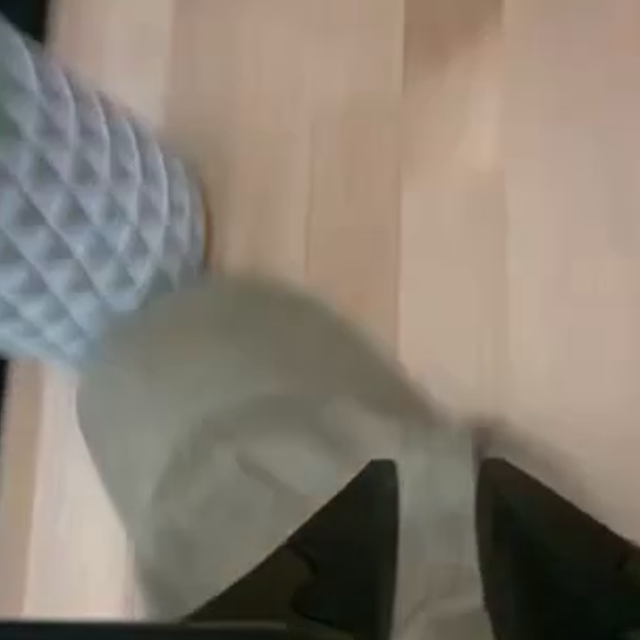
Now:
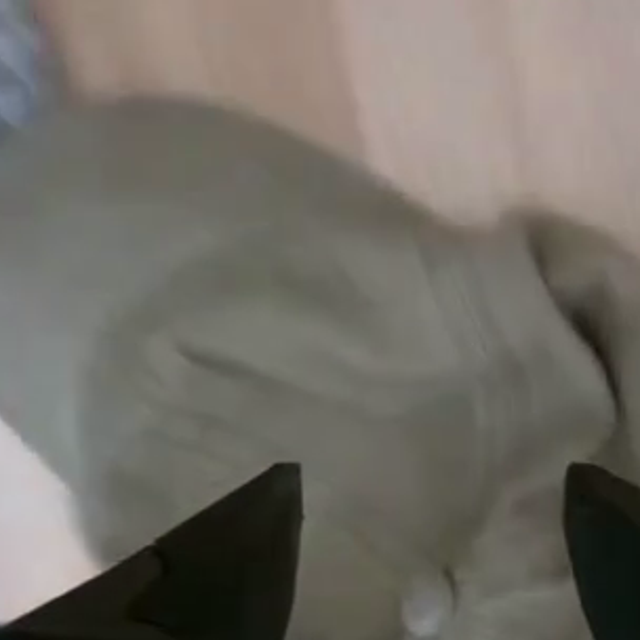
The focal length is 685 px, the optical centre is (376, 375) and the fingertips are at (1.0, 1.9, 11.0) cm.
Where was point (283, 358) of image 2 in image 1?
[298, 477]
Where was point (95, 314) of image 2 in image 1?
[189, 418]
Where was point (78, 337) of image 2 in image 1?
[173, 432]
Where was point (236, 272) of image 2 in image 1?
[286, 412]
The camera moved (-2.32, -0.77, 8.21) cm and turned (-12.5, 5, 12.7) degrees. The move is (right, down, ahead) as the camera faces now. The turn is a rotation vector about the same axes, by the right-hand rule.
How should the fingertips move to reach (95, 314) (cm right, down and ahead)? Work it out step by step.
In image 1: (189, 418)
Lens distortion: small
Corrected for the turn = (189, 418) rotated by (12.5, -5, -12.7) degrees = (120, 316)
Disparity in x = 120 - 95 = 25 px
Pixels from centre = 120 - 376 = -256 px
Depth = (focal length · move right - pixels from centre · move ahead) / disparity = (685 · (-2.32) - (-256) · 8.21) / 25 = (-1589.2 - (-2101.76)) / 25 = 512.56 / 25 = 20.5 cm
Right of the camera = (x - centre x) · depth / focal length = (95 - 376) · 20.5 / 685 = -8.4 cm
Down from the camera = (y - centre y) · depth / focal length = (314 - 375) · 20.5 / 685 = -1.8 cm
Offset = (right, down, depth) - fingertips = (-8.4, -1.8, 20.5) - (1.0, 1.9, 11.0) = (-9.4, -3.7, 9.5) cm
Would the fingertips close on that exact spot? no
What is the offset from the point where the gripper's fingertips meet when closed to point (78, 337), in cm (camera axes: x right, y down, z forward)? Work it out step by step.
In image 1: (173, 432)
Lens distortion: small
Corrected for the turn = (173, 432) rotated by (12.5, -5, -12.7) degrees = (108, 334)
Disparity in x = 108 - 78 = 30 px
Pixels from centre = 108 - 376 = -268 px
Depth = (focal length · move right - pixels from centre · move ahead) / disparity = (685 · (-2.32) - (-268) · 8.21) / 30 = (-1589.2 - (-2200.28)) / 30 = 611.08 / 30 = 20.4 cm
Right of the camera = (x - centre x) · depth / focal length = (78 - 376) · 20.4 / 685 = -8.9 cm
Down from the camera = (y - centre y) · depth / focal length = (337 - 375) · 20.4 / 685 = -1.1 cm
Offset = (right, down, depth) - fingertips = (-8.9, -1.1, 20.4) - (1.0, 1.9, 11.0) = (-9.9, -3.0, 9.4) cm
Would the fingertips close on that exact spot? no
